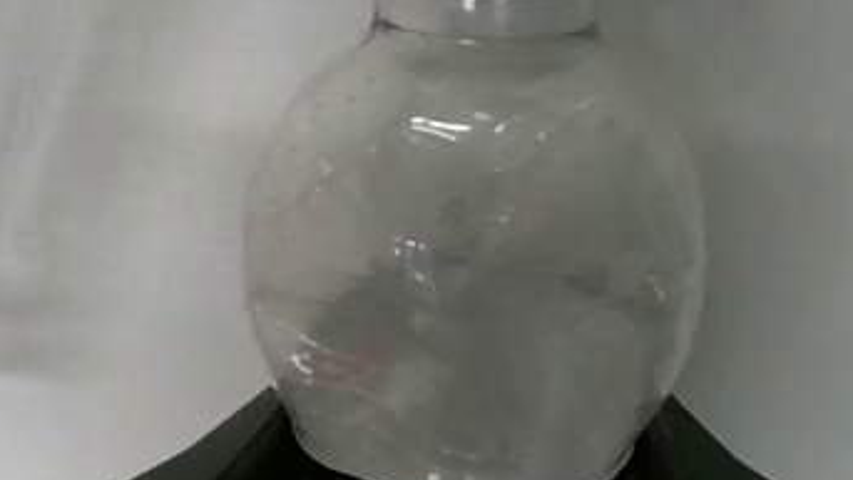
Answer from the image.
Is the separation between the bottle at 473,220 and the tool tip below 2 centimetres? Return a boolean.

false

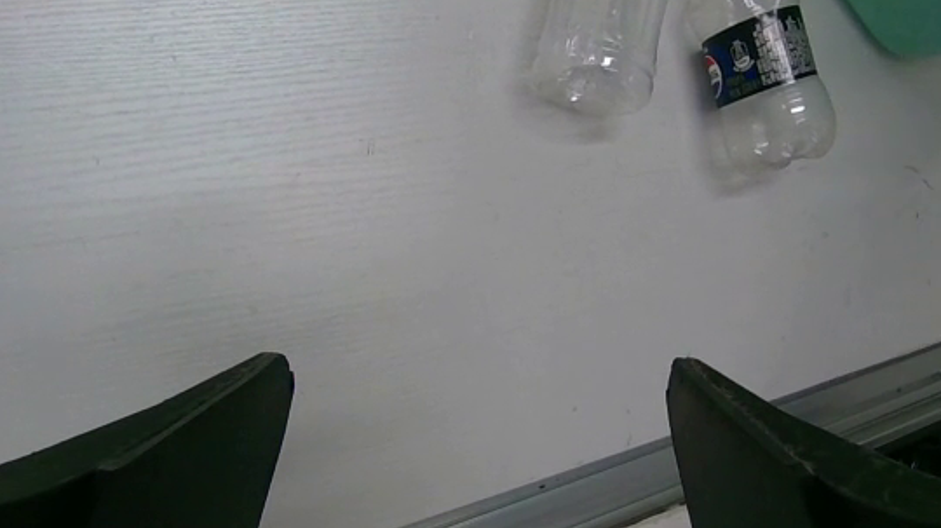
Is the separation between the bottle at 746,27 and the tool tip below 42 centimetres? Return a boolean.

true

